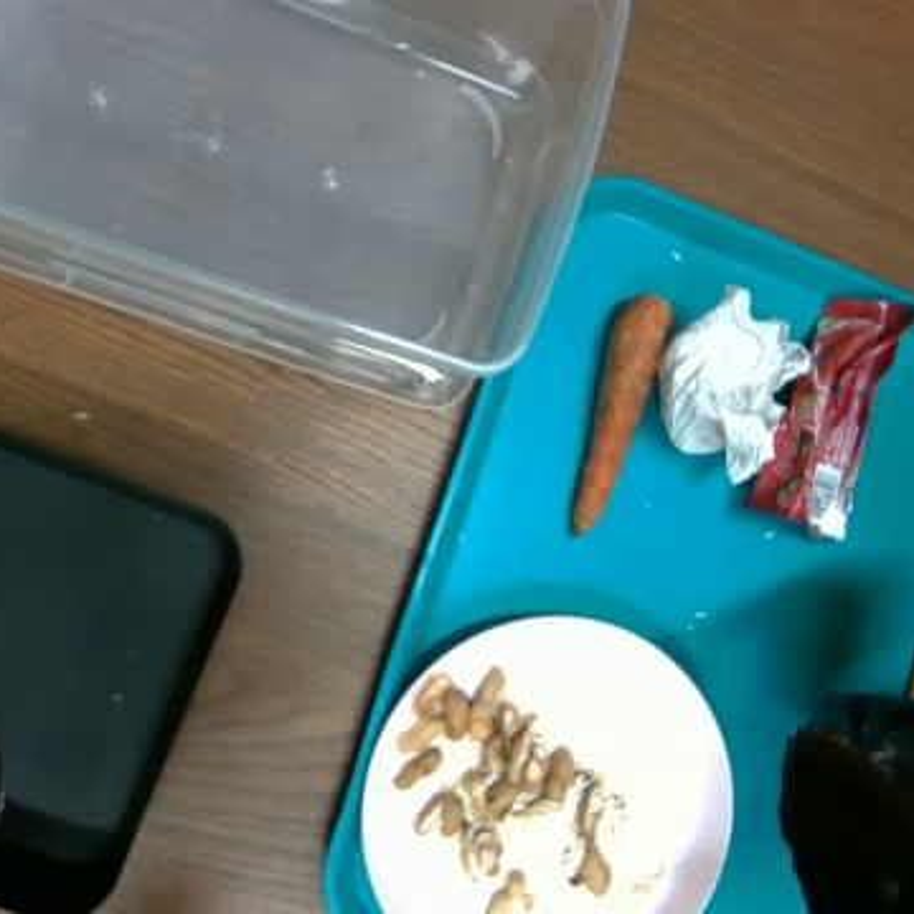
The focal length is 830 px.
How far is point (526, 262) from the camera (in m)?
0.362
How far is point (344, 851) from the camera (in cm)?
39.9
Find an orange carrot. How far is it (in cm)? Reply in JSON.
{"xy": [641, 328], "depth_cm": 40.9}
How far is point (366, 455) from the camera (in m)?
0.415
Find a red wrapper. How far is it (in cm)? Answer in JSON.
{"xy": [806, 481], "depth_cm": 42.2}
